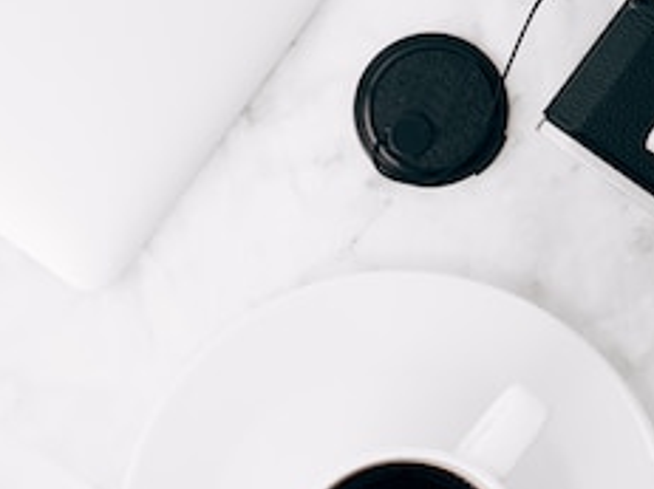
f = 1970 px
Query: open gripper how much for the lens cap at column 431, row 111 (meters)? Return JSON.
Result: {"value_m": 0.06}
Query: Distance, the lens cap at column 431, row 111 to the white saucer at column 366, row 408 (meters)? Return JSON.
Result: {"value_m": 0.11}
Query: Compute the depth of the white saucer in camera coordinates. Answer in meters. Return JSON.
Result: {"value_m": 0.71}
